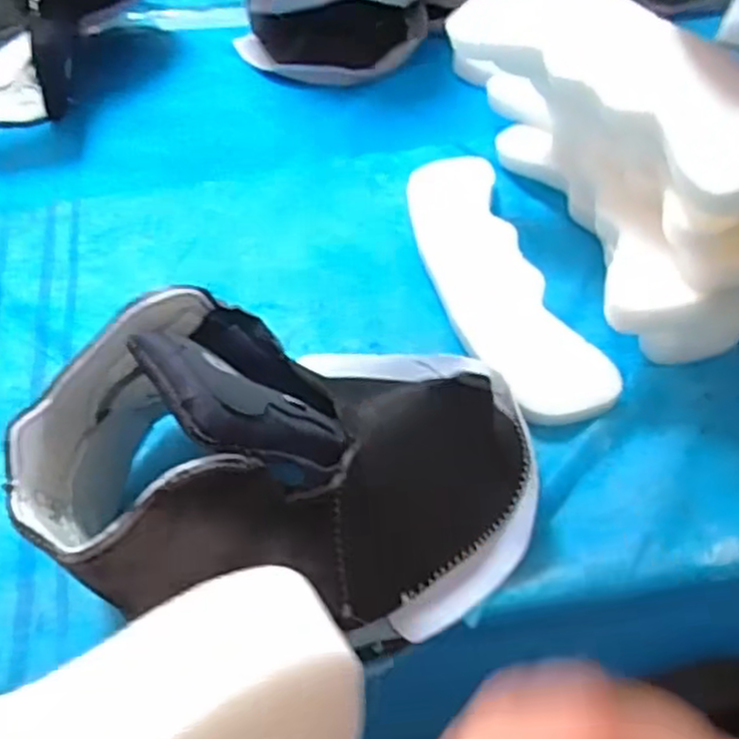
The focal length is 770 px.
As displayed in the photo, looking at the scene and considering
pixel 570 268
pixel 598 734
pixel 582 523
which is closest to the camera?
pixel 598 734

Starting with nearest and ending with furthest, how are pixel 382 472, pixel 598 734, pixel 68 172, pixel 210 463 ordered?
pixel 598 734 < pixel 210 463 < pixel 382 472 < pixel 68 172

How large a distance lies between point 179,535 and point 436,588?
0.159m

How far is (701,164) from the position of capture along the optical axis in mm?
434

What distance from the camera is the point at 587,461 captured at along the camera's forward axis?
1.531ft

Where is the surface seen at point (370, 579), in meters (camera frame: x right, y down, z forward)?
(0.000, 0.110, 0.396)

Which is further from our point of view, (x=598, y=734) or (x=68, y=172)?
(x=68, y=172)

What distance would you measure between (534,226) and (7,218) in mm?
419

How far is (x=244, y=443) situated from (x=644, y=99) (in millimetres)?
319

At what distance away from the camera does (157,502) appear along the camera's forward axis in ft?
1.016

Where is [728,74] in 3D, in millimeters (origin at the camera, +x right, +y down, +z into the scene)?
(202, -165, 455)

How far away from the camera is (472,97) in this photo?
713 mm

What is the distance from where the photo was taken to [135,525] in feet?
1.013

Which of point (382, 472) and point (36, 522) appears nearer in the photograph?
point (36, 522)

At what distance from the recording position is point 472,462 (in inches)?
16.98

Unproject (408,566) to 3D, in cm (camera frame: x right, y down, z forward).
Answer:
(2.1, 10.7, 41.2)

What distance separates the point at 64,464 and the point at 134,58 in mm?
547

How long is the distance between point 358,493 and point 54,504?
0.148 metres

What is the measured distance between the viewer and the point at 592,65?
0.492 metres

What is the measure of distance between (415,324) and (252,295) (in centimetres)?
12.2

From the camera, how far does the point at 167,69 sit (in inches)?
30.62

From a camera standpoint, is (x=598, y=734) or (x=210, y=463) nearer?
(x=598, y=734)

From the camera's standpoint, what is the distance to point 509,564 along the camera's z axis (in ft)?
1.387
